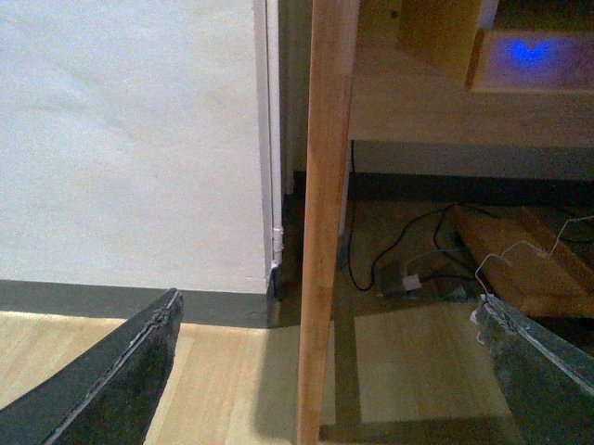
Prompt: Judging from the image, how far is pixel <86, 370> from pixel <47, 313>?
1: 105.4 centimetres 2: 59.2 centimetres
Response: 1

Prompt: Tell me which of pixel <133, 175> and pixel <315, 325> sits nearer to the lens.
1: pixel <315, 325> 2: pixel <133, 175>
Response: 1

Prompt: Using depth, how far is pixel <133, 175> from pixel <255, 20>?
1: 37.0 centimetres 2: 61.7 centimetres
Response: 1

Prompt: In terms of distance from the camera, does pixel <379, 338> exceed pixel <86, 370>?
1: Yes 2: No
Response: 1

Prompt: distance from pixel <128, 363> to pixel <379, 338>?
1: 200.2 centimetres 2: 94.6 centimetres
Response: 2

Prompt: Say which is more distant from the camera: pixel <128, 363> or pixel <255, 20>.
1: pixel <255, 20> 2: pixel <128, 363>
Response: 1

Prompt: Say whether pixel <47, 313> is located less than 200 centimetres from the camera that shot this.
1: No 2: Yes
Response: 2

